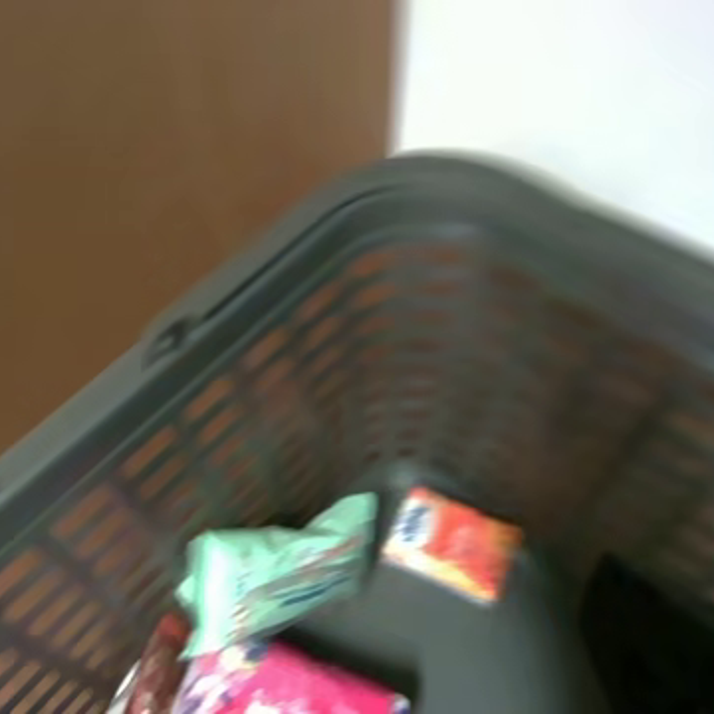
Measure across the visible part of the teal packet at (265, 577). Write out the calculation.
Real size ≈ 12.0 cm
Endpoints: (177, 600), (368, 552)
Size in the image = √((368 - 177)² + (600 - 552)²) = 197 px
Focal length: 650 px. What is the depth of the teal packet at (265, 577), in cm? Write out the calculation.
Distance = focal length × real size / size in the image = 650 × 12.0 / 197 = 39.6 cm
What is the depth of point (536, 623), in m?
0.406
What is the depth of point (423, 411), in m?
0.419
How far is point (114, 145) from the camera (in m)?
0.403
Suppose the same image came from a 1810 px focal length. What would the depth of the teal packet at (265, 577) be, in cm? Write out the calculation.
Distance = focal length × real size / size in the image = 1810 × 12.0 / 197 = 110.3 cm
